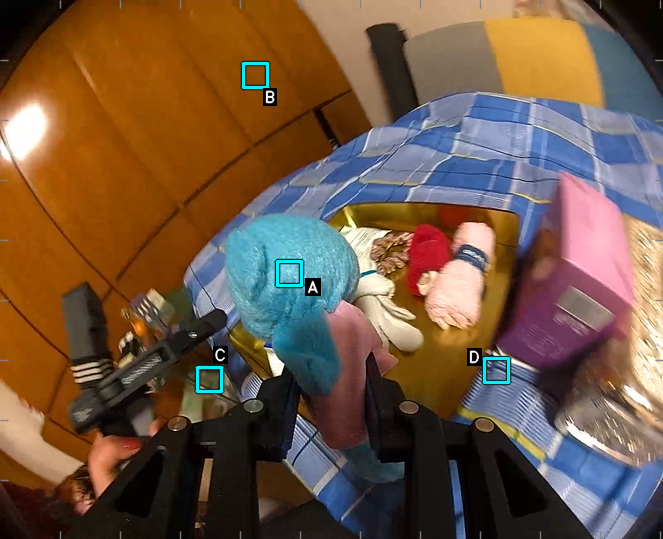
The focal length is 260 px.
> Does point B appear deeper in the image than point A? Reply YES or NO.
YES
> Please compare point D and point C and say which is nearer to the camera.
point D
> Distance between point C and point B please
1263 millimeters
